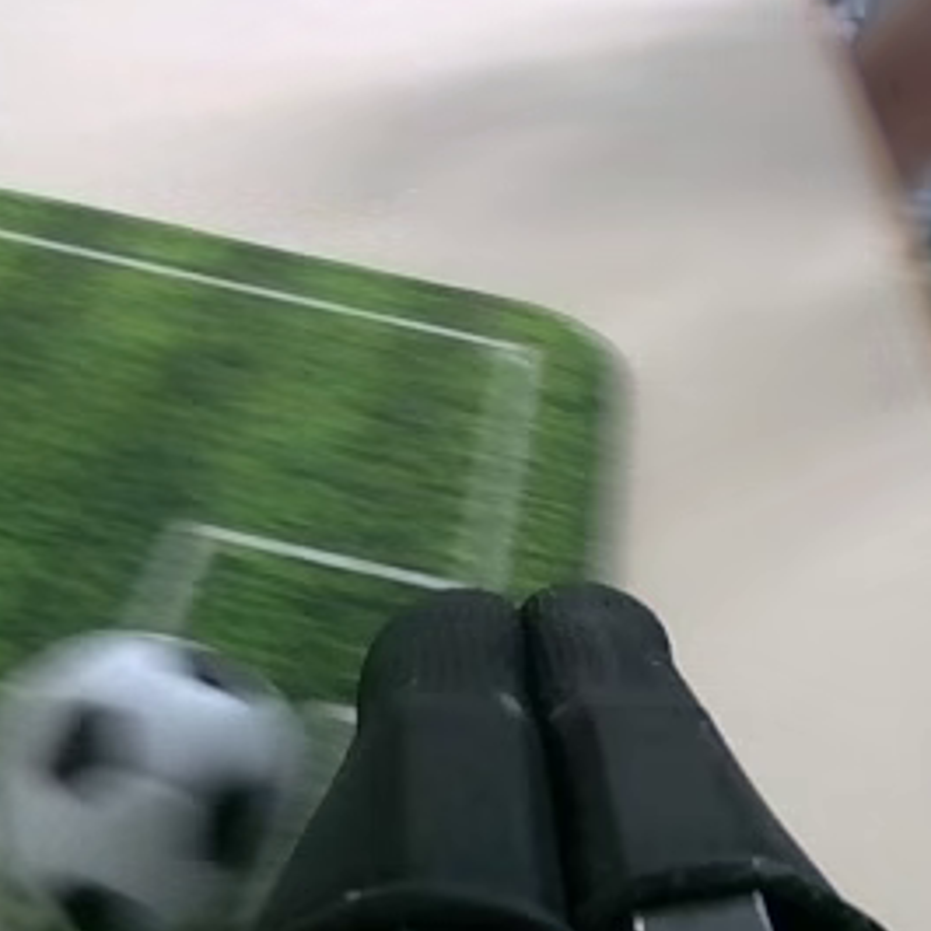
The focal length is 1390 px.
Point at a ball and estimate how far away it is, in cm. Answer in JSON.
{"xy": [131, 785], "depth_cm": 9.8}
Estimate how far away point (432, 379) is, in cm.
16.9
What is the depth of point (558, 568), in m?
0.145
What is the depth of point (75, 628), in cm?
12.9
